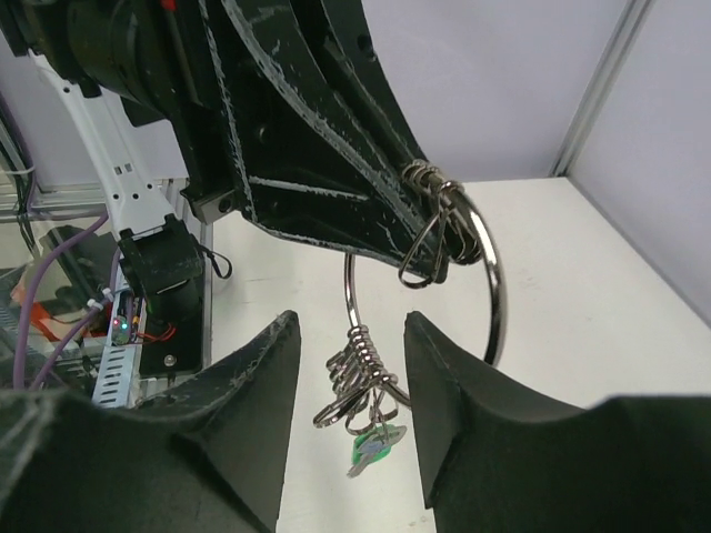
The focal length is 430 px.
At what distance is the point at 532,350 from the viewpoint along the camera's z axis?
22.67 inches

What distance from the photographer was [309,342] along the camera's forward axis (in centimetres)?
55.4

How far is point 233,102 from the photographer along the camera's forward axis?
0.461 ft

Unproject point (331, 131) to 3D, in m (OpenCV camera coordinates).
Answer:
(-0.008, -0.043, 0.134)

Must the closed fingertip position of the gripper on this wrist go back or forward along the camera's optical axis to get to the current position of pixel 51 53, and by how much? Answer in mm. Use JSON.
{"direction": "forward", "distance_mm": 74}

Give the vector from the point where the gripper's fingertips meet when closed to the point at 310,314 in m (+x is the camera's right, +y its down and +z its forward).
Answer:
(-0.062, 0.043, 0.437)

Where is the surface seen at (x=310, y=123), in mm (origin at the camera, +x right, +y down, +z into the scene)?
(-15, -46, 135)

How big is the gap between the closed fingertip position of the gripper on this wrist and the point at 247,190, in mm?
64

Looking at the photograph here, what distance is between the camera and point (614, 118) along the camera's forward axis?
31.25 inches

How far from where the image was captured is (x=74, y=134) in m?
0.68

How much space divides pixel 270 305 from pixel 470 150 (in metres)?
0.53

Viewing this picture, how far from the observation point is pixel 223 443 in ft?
0.21

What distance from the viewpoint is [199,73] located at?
0.453 feet

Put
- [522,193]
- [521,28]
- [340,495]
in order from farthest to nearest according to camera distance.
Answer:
[522,193]
[521,28]
[340,495]

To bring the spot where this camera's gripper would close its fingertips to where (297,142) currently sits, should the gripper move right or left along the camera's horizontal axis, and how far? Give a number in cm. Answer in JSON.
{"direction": "left", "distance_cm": 1.9}

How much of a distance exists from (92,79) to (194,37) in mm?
130

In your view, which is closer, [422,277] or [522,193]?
[422,277]

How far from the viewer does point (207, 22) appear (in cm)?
12.6

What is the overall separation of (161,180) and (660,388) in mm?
834

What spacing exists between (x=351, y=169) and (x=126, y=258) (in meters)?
0.40

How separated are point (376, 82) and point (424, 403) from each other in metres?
0.11

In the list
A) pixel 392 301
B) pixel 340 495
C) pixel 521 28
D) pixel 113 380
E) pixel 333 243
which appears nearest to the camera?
pixel 333 243

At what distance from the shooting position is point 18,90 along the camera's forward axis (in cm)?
62.2

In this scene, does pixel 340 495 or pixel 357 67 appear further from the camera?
pixel 340 495

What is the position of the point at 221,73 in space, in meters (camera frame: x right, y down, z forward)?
(-0.043, -0.062, 0.135)

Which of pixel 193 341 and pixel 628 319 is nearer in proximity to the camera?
pixel 193 341

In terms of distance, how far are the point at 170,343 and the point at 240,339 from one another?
3.29 inches
